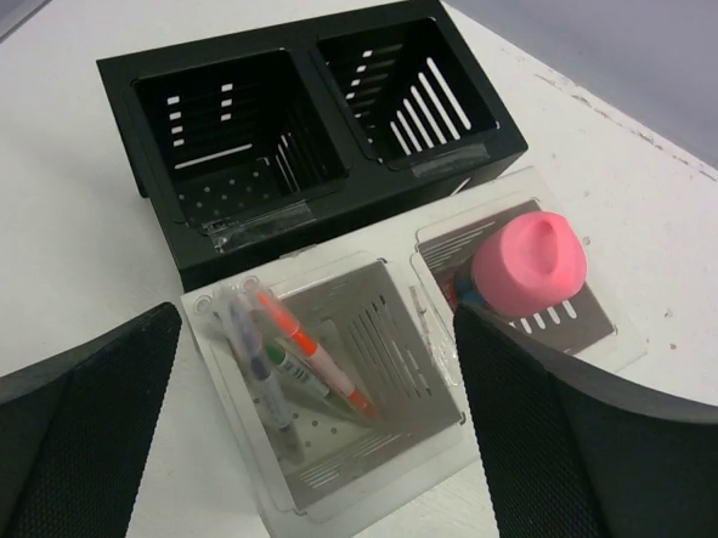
> Along the approach axis only, how far from the fingertips to the white box at (390, 330)? A rough figure will do.
0.04 m
> How far left or right should I steer the arm to line up with the white box at (390, 330)? A rough figure will do.
Right 0.03 m
